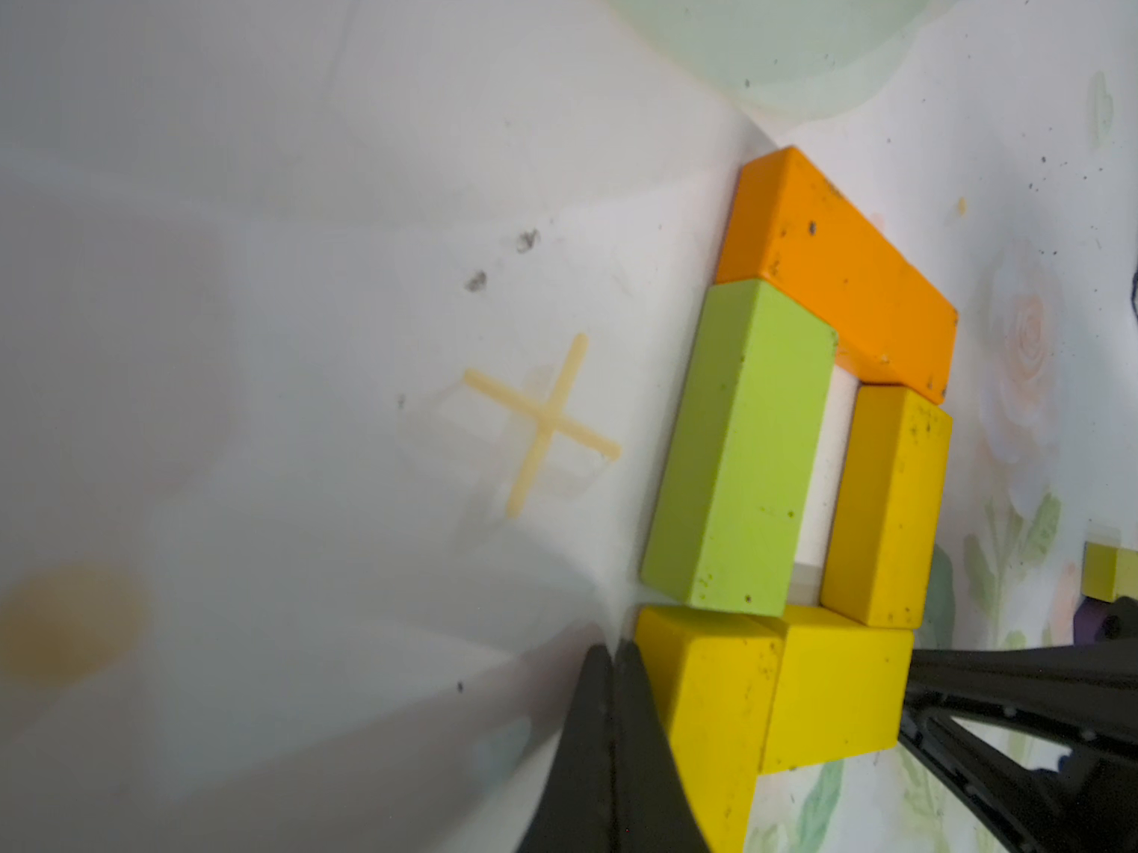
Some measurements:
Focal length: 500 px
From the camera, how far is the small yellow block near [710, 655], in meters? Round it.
0.10m, roughly.
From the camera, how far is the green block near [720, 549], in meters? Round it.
0.09m, roughly.
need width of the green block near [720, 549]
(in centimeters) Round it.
That'd be about 3cm.
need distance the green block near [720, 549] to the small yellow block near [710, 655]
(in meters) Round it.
Close to 0.02m.
